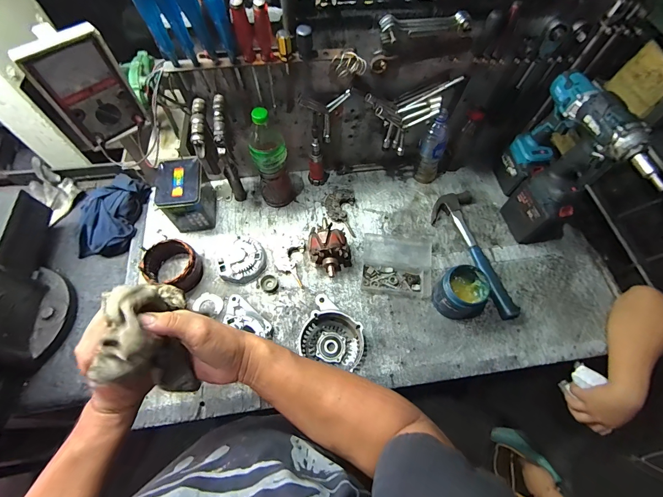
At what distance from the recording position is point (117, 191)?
0.785m

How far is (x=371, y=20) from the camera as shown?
54.8cm

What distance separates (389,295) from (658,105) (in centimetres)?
136.4

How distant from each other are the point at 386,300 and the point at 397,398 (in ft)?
1.168

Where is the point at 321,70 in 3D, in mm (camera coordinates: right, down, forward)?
(-19, -352, 618)

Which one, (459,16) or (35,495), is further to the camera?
(459,16)

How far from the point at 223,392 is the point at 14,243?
54.9 cm

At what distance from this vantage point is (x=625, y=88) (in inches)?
51.21

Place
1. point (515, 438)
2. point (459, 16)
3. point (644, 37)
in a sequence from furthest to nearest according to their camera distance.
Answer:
1. point (644, 37)
2. point (515, 438)
3. point (459, 16)

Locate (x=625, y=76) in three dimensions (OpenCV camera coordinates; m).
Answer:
(1.228, -0.718, 1.310)

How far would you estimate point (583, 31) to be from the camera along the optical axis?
60.1cm

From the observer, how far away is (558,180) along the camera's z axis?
659 mm

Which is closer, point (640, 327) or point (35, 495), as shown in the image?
point (35, 495)

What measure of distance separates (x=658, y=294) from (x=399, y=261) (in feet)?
1.810

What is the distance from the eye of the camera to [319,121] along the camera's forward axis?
71.3 centimetres

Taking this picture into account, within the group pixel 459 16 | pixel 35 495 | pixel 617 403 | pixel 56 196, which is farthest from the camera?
pixel 56 196

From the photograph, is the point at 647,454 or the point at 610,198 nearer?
the point at 647,454

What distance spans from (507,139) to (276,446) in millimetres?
878

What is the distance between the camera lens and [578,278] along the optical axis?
762 millimetres

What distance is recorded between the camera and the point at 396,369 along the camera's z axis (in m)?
0.657

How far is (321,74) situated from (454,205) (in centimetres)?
45.5

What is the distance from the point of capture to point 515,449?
107.3 cm

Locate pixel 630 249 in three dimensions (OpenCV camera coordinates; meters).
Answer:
(1.320, 0.004, 1.387)
